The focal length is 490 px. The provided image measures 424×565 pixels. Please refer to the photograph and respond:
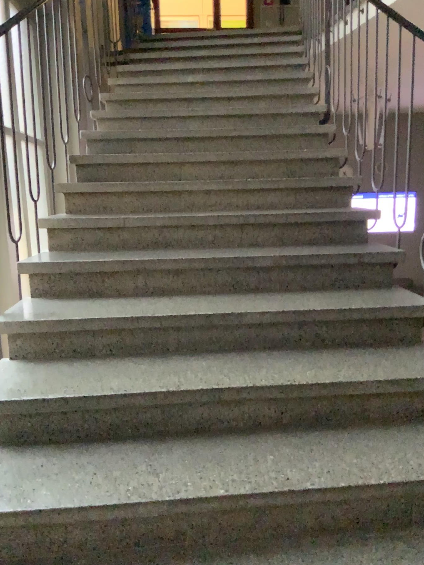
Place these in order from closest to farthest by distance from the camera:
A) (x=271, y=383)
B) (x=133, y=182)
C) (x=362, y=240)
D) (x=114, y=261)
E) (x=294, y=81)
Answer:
(x=271, y=383)
(x=114, y=261)
(x=362, y=240)
(x=133, y=182)
(x=294, y=81)

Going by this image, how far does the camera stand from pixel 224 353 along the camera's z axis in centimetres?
181

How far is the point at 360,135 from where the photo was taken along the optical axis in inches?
104

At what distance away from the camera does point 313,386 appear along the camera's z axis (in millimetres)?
1571

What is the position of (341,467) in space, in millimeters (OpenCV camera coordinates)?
(353, 506, 1352)

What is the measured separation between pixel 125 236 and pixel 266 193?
2.51 feet

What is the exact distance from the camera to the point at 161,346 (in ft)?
6.03

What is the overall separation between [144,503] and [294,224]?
1.50 m

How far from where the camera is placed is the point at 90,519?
4.19 ft

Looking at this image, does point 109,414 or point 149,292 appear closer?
point 109,414

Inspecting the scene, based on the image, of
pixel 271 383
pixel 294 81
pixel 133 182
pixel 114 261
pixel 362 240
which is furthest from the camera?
pixel 294 81

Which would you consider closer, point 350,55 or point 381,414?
point 381,414

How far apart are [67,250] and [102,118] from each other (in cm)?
151

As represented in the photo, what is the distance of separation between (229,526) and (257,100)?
3.12 m

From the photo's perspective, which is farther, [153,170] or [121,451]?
[153,170]

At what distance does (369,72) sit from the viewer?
247 centimetres

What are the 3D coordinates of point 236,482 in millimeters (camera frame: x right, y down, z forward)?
(63, 522, 1297)

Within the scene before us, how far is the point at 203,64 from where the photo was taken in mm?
4211

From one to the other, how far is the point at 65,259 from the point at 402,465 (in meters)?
1.51

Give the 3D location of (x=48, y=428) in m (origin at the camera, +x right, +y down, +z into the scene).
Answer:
(-0.50, 0.45, 1.52)

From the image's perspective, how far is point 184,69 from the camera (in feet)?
13.7

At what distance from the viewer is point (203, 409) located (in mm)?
1560

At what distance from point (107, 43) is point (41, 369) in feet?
10.7
